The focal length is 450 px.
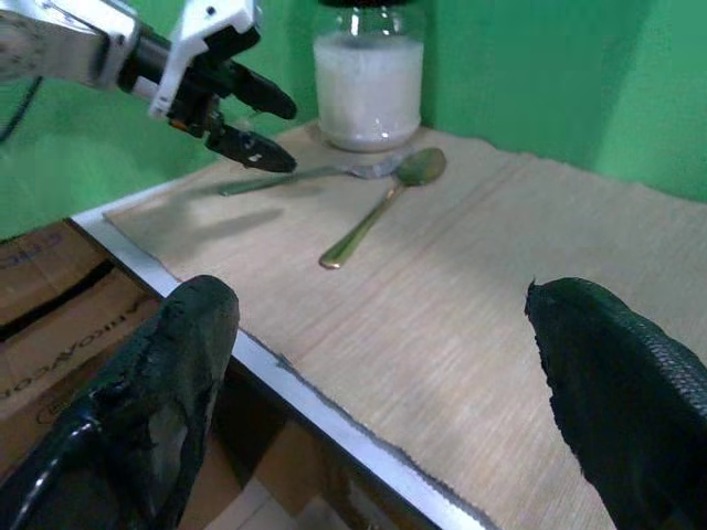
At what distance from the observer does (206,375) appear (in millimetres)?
79

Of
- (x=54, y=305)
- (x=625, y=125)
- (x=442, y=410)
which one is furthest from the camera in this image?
(x=54, y=305)

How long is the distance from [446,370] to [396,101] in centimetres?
29.4

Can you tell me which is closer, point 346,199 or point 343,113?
point 346,199

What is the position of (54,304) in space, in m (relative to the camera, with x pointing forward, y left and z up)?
(0.596, 0.399, -0.054)

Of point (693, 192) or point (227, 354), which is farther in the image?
point (693, 192)

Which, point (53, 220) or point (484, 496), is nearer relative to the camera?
point (484, 496)

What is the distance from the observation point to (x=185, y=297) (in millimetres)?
86

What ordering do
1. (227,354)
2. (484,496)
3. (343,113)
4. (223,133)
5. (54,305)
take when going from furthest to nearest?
1. (54,305)
2. (343,113)
3. (223,133)
4. (484,496)
5. (227,354)

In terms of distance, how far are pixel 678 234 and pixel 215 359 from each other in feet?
1.249

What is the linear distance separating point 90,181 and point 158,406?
1.386 ft

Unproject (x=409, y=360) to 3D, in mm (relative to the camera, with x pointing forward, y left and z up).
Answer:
(268, -34, -58)

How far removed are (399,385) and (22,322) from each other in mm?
555

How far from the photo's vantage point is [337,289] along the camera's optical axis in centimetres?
31.9

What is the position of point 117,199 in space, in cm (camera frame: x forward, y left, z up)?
(43.8, 23.2, 6.3)

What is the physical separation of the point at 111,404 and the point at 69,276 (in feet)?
2.234

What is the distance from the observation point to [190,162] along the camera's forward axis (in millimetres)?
466

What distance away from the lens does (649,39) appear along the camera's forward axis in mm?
339

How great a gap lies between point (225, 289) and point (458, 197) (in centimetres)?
33.5

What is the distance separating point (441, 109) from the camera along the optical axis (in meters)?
0.497

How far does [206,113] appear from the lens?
31.9 centimetres

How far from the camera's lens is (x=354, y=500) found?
697 mm

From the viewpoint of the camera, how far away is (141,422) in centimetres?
6.1
